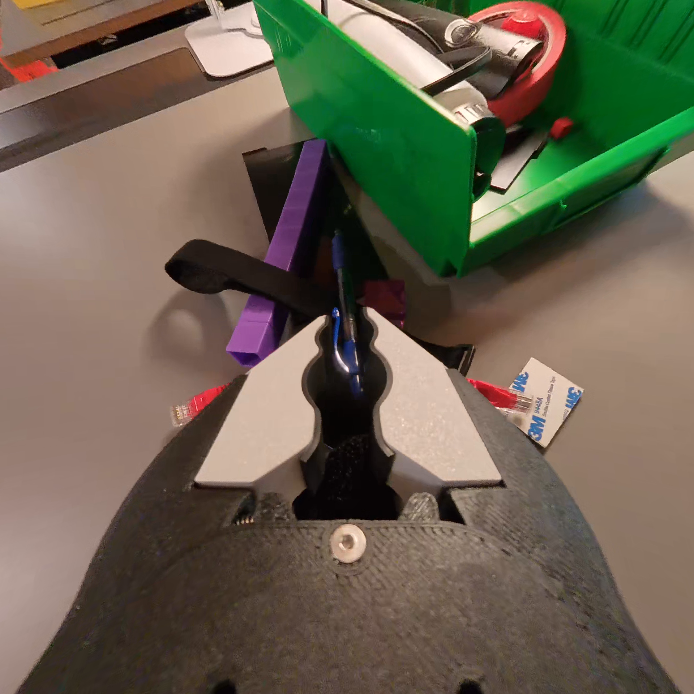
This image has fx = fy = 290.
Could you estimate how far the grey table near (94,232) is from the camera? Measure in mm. 257 millimetres from the camera.
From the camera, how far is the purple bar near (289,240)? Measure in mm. Maybe 196 millimetres.
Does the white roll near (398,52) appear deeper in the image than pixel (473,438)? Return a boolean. true
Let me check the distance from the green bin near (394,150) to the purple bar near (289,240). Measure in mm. I get 83 millimetres.
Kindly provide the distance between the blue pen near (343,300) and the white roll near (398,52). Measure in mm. The distance is about 171 millimetres.
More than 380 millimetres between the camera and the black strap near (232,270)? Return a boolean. false
